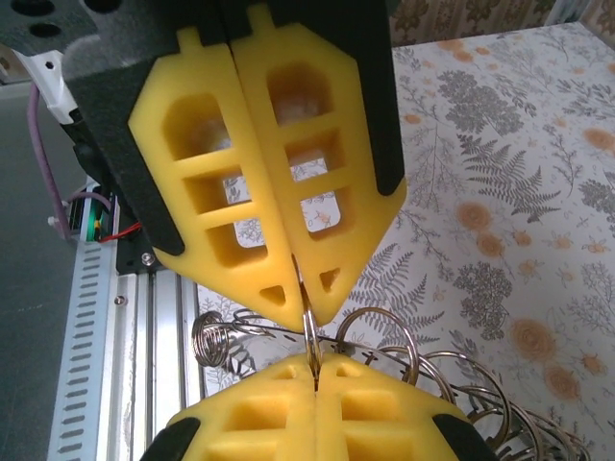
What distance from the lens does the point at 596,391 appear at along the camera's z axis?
0.330m

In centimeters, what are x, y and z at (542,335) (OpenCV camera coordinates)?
(22.4, 10.2, 35.8)

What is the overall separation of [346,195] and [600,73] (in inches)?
28.35

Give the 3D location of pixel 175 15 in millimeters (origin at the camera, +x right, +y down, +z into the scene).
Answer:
(-21, -33, 57)

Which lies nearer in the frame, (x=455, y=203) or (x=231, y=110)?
(x=231, y=110)

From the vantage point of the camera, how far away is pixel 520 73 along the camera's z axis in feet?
1.930

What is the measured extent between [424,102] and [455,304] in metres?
0.317

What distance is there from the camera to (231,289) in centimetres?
7.8

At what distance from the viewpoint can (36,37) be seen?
0.080 m

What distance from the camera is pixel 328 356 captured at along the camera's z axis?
8.7 centimetres

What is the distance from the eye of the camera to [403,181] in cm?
7.3

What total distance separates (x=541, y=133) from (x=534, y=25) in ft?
1.257

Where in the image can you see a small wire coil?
(213, 342)

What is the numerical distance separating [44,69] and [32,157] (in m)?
0.265

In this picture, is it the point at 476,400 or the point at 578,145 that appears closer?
the point at 476,400

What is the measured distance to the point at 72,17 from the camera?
0.075 metres

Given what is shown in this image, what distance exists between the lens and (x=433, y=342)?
1.170 ft

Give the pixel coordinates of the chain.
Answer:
(452,380)

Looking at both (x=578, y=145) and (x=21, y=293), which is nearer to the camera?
(x=21, y=293)
